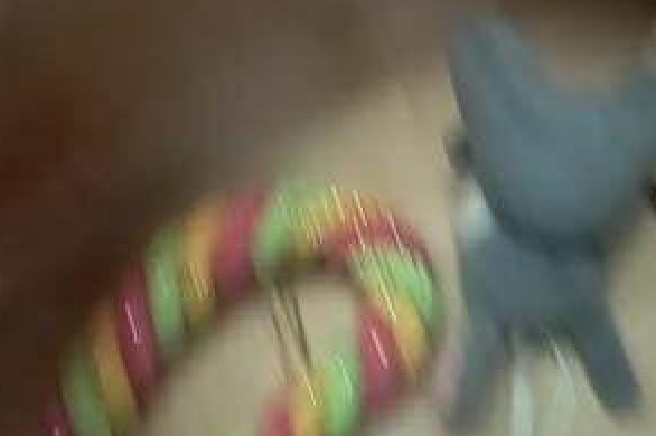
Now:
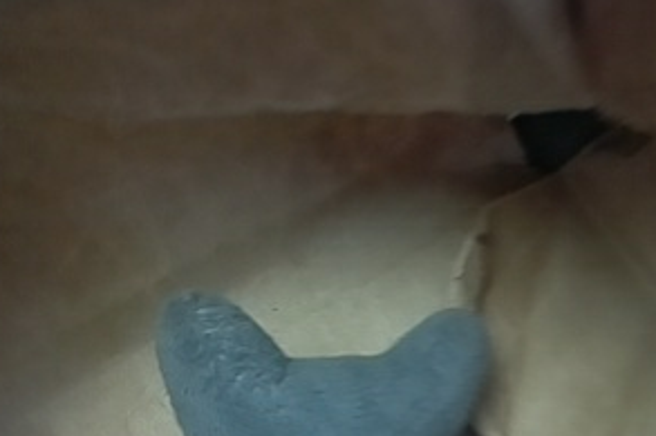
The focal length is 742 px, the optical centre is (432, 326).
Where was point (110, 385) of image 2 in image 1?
[349, 123]
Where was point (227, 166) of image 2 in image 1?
out of view
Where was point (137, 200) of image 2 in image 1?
out of view
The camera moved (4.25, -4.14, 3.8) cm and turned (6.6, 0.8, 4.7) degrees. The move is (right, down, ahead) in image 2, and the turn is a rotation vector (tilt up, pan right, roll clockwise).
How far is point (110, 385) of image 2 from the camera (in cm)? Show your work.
Match in image 1: (349, 123)
Lens distortion: small
Without the rotation = (349, 123) rotated by (-6.6, -0.8, -4.7) degrees = (328, 220)
Disparity in x = 328 - 110 = 218 px
Pixels from centre = 328 - 432 = -104 px
Depth = (focal length * move right - pixels from centre * move ahead) / disparity = (742 * 4.25 - (-104) * 3.8) / 218 = (3153.5 - (-395.2)) / 218 = 3548.7 / 218 = 16.3 cm
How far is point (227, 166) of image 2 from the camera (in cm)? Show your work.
Match in image 1: out of view, so can't triangulate
Depth: about 16.1 cm
